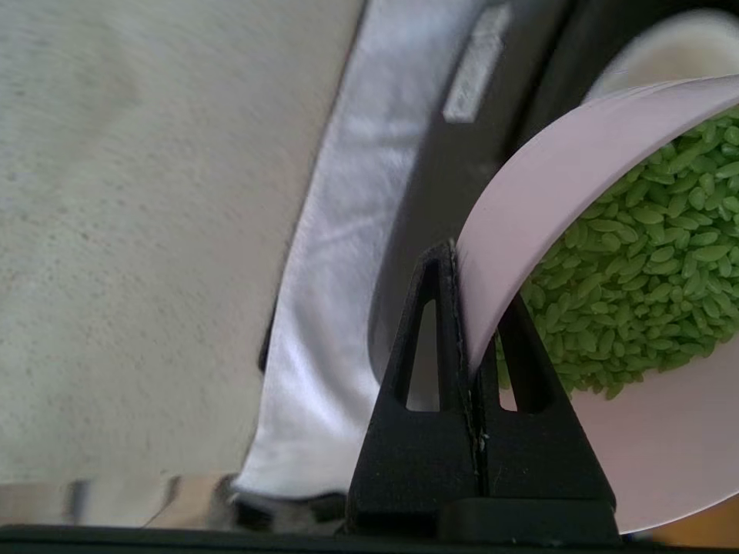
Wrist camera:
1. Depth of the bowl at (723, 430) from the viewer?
~13.7cm
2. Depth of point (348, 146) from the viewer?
~38.2cm
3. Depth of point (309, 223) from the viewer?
~38.7cm
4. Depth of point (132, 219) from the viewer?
~33.9cm
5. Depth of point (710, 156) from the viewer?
~12.3cm
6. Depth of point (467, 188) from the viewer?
~29.1cm
